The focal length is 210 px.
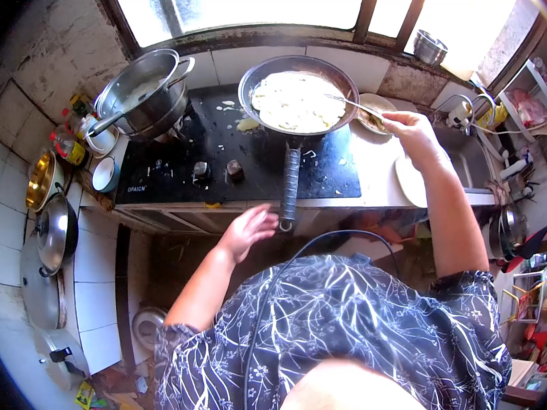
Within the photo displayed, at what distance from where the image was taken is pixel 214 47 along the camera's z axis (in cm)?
56.6

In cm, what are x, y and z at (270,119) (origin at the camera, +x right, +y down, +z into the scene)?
(-0.8, -20.5, 47.9)

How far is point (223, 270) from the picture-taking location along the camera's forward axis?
376 millimetres

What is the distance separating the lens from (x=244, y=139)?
0.57 m

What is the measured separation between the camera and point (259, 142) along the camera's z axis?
0.57 m

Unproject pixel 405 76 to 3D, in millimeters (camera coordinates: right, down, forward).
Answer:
(531, -528, 613)

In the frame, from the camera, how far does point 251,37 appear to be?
0.54 meters

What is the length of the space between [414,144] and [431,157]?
0.03 meters

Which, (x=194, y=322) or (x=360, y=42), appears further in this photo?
(x=360, y=42)

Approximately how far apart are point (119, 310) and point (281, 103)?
1355 mm

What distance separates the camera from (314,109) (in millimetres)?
483

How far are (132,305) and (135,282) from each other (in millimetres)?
153

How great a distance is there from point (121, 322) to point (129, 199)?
3.059 feet

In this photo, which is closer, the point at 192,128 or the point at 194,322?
the point at 194,322

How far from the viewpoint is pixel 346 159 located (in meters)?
0.55

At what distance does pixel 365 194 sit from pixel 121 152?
0.85 metres

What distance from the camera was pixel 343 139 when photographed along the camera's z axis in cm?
56.4

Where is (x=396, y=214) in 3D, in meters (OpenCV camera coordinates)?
(0.518, 0.042, 0.783)

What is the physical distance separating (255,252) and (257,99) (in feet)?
2.56

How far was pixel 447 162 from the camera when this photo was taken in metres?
0.22
